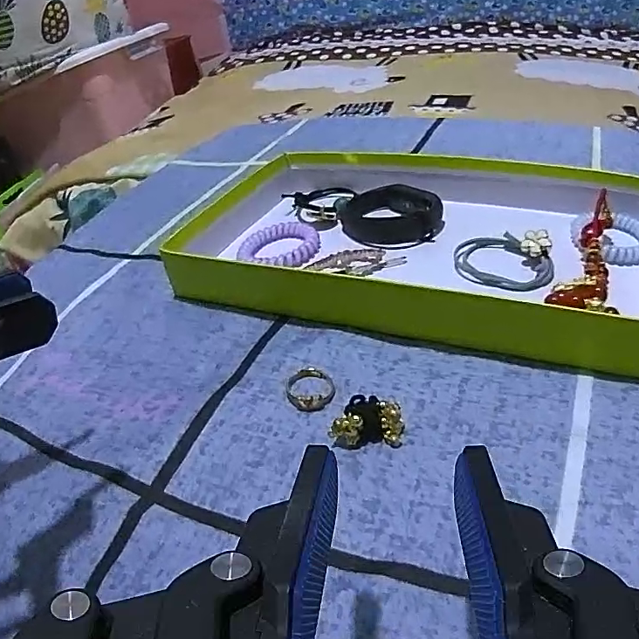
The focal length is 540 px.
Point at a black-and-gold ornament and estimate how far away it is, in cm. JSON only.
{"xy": [367, 424], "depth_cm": 21.1}
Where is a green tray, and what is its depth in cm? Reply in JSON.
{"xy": [395, 319], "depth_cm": 25.4}
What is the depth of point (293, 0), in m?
1.367
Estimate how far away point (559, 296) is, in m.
0.250
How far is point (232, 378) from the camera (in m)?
0.248
